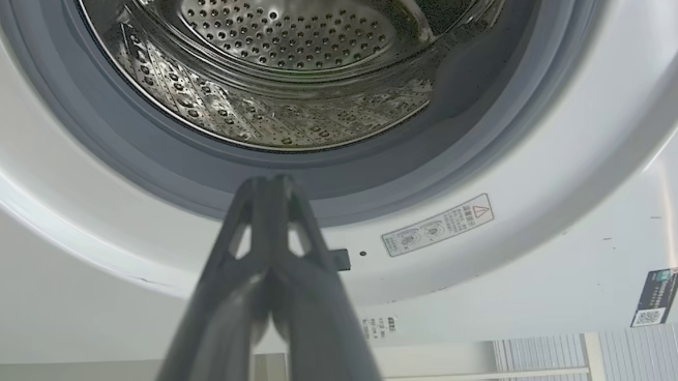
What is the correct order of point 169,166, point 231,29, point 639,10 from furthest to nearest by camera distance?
point 231,29 > point 169,166 > point 639,10

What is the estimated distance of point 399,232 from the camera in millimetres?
394

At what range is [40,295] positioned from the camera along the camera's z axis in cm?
41.4

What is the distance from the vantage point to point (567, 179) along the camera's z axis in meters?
0.357

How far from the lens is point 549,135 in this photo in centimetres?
33.9

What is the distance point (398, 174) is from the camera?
0.364 m

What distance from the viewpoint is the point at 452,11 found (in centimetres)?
66.5

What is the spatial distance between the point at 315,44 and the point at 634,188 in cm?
47.0

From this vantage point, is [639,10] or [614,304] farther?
[614,304]

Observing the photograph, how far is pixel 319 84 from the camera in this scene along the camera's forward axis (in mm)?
738

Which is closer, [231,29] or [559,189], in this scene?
[559,189]

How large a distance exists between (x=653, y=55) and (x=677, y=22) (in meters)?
0.021

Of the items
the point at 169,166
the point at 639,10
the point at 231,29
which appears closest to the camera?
the point at 639,10

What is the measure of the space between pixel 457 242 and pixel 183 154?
0.216 meters

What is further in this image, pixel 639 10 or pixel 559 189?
pixel 559 189

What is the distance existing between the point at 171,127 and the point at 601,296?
0.354m

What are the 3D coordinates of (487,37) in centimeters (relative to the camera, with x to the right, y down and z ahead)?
(9.8, -10.3, 35.2)

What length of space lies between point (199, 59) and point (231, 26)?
0.064 m

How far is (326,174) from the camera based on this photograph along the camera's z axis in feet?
1.279

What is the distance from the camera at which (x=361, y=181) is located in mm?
376

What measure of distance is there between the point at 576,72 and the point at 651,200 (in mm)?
105

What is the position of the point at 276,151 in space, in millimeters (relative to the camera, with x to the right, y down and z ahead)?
(-51, -31, 411)

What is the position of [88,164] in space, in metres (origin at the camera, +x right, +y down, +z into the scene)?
(-0.182, -0.019, 0.351)
